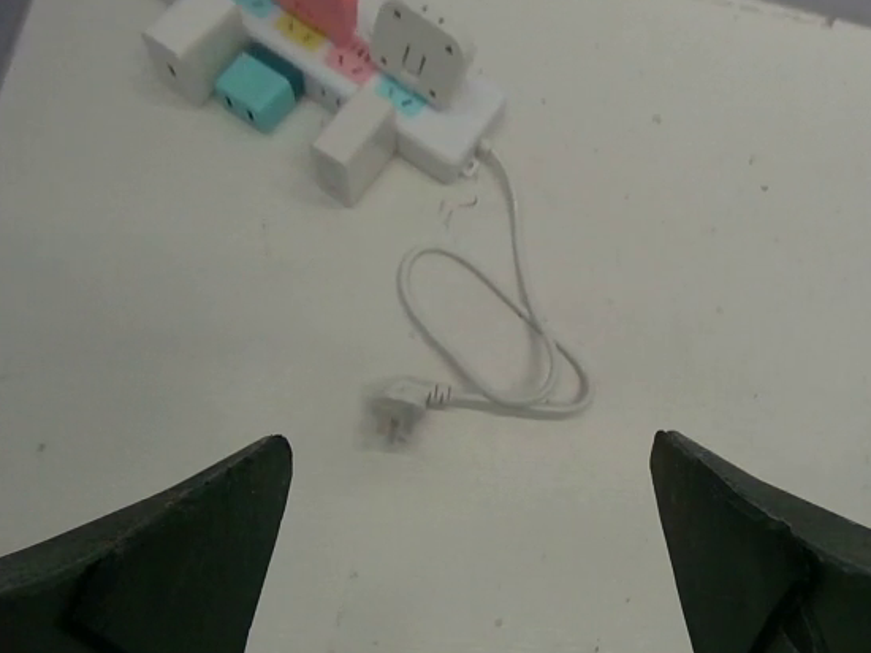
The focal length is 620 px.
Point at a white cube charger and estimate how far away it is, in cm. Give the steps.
Pixel: (198, 37)
Edge pixels: (164, 78), (233, 4)
Span in pixels = sqrt((233 - 164)^2 + (78 - 4)^2) = 101 px
Actual span ≈ 6.9 cm
Distance = focal length * actual span / span in pixels = 620 * 6.9 / 101 = 42.4 cm
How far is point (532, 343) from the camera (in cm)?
43.4
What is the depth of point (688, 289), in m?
0.473
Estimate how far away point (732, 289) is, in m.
0.482
